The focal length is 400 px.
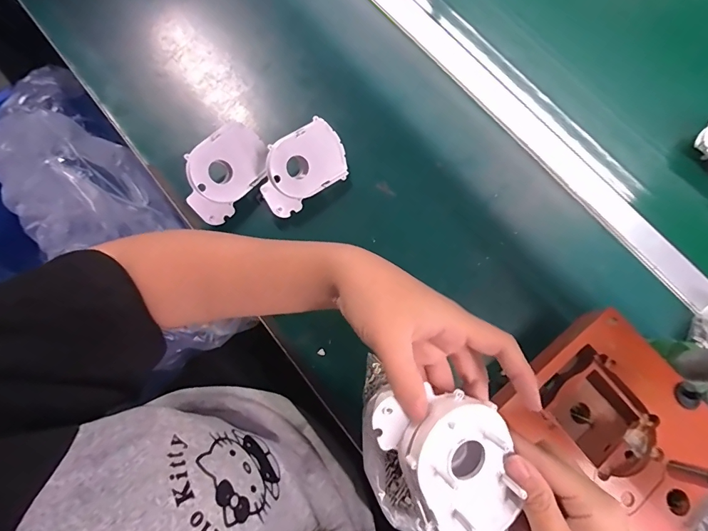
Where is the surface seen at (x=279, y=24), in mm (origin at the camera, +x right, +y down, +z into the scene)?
(-91, -301, 496)

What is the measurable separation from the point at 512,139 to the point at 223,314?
36.0 cm

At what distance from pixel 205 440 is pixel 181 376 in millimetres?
306

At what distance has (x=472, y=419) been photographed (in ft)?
0.781

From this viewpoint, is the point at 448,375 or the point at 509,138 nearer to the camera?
the point at 448,375

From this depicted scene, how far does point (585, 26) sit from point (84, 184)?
3.581 feet

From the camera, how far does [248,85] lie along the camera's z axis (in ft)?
1.552

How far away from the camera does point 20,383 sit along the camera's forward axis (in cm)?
21.4

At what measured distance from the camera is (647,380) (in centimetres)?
32.1

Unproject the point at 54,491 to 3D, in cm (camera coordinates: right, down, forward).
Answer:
(-14.1, 10.7, 19.9)

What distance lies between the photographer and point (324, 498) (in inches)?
14.43

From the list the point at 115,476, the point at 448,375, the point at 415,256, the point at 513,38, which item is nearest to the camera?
the point at 115,476

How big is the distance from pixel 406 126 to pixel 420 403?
1.073 ft

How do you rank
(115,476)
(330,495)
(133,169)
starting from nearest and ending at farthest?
1. (115,476)
2. (330,495)
3. (133,169)

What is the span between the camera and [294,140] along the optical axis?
40.5 cm

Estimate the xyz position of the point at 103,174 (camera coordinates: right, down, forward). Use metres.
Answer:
(-0.258, -0.094, 0.421)

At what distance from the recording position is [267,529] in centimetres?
26.6

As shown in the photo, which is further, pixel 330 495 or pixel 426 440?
pixel 330 495

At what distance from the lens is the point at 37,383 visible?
0.222m

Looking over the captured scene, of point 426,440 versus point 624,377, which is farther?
point 624,377

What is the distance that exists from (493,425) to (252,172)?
330mm

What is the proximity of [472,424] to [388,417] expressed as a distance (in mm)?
50

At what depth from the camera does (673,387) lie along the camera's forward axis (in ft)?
1.044
